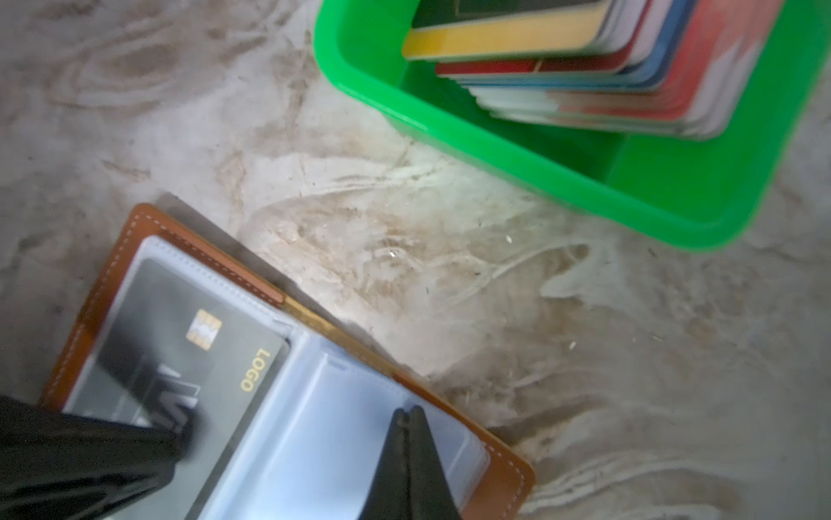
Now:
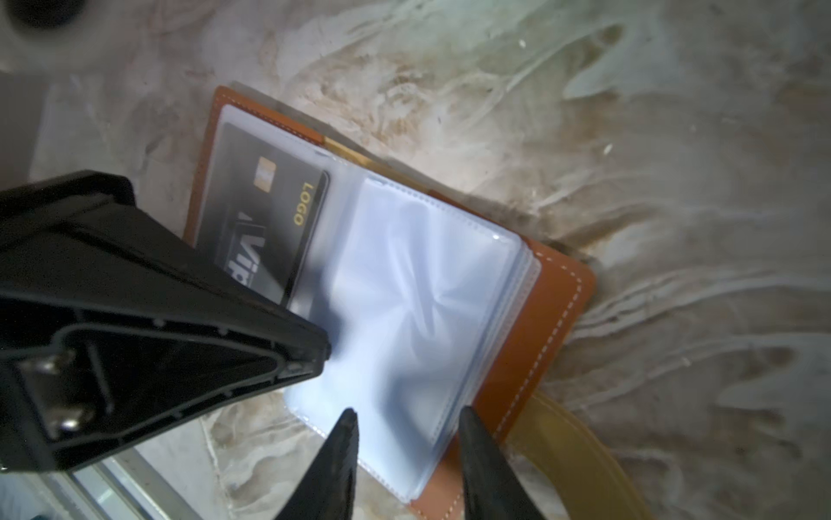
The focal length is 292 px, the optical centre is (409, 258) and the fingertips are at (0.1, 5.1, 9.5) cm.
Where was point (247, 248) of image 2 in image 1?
[169, 407]
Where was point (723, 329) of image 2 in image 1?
[647, 501]
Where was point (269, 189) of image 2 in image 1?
[209, 346]
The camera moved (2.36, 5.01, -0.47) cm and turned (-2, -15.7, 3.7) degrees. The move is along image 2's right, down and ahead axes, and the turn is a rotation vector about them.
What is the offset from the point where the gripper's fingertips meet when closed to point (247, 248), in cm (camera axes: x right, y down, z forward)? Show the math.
In image 1: (169, 407)
Lens distortion: small
Corrected for the turn = (169, 407) rotated by (2, 15.7, -3.7) degrees = (291, 383)
Shift in y = 383 − 248 = 135 px
Pixels from centre = 383 − 258 = 125 px
Depth = (focal length × move down − pixels from centre × move ahead) / shift = (292 × 5.01 − 125 × (-0.47)) / 135 = (1462.92 − (-58.75)) / 135 = 1521.67 / 135 = 11.3 cm
Right of the camera = (x − centre x) × depth / focal length = (247 − 409) × 11.3 / 292 = -6.3 cm
Down from the camera = (y − centre y) × depth / focal length = (248 − 258) × 11.3 / 292 = -0.4 cm
Offset = (right, down, depth) − fingertips = (-6.3, -0.4, 11.3) − (0.1, 5.1, 9.5) = (-6.4, -5.5, 1.8) cm
Between the fingers? no
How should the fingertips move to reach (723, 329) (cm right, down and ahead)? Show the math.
In image 1: (647, 501)
Lens distortion: small
Corrected for the turn = (647, 501) rotated by (2, 15.7, -3.7) degrees = (834, 541)
Shift in y = 541 − 329 = 212 px
Pixels from centre = 541 − 258 = 283 px
Depth = (focal length × move down − pixels from centre × move ahead) / shift = (292 × 5.01 − 283 × (-0.47)) / 212 = (1462.92 − (-133.01)) / 212 = 1595.93 / 212 = 7.5 cm
Right of the camera = (x − centre x) × depth / focal length = (723 − 409) × 7.5 / 292 = 8.1 cm
Down from the camera = (y − centre y) × depth / focal length = (329 − 258) × 7.5 / 292 = 1.8 cm
Offset = (right, down, depth) − fingertips = (8.1, 1.8, 7.5) − (0.1, 5.1, 9.5) = (8.0, -3.3, -2.0) cm
Between the fingers? no
